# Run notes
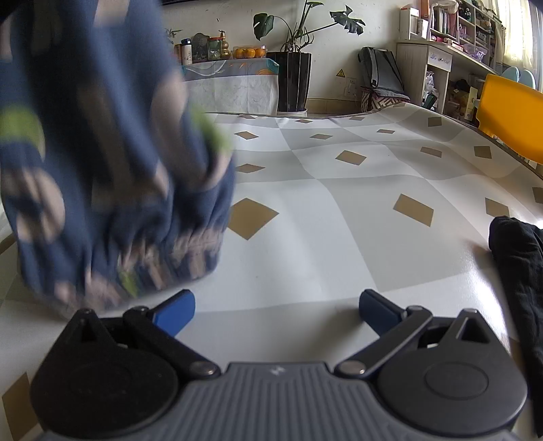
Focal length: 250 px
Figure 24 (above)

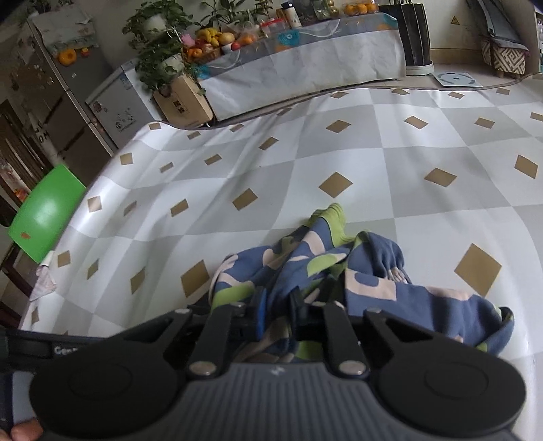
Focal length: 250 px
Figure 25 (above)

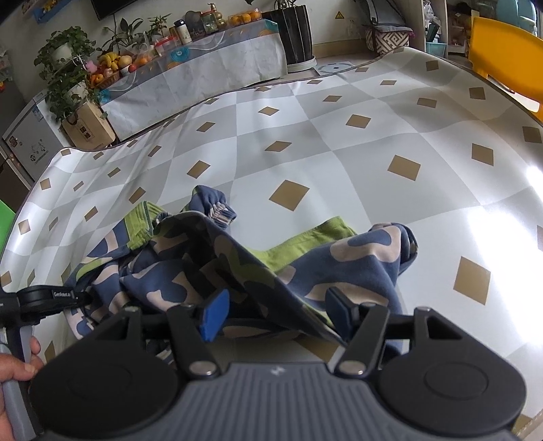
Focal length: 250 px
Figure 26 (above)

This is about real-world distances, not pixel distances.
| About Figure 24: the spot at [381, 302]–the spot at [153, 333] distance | 0.100 m |
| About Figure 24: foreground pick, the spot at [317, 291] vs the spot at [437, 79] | The spot at [317, 291] |
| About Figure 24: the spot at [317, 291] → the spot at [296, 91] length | 1.560 m |
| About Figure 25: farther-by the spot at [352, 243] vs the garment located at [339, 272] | 0.054 m |
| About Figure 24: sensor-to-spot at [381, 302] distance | 0.113 m |
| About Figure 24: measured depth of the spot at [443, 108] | 1.471 m |
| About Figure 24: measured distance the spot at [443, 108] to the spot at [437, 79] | 0.240 m |
